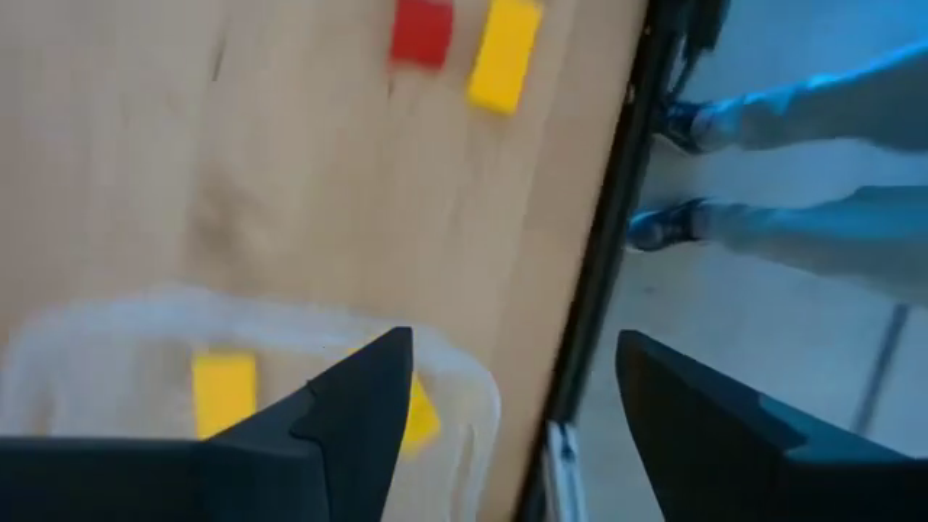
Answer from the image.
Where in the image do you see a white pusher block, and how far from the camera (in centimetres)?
I don't see any white pusher block in this image.
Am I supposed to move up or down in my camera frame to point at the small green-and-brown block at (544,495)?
I don't see the small green-and-brown block anywhere in the frame.
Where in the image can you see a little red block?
(424,29)
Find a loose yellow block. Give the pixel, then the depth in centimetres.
(503,58), 29.3 centimetres
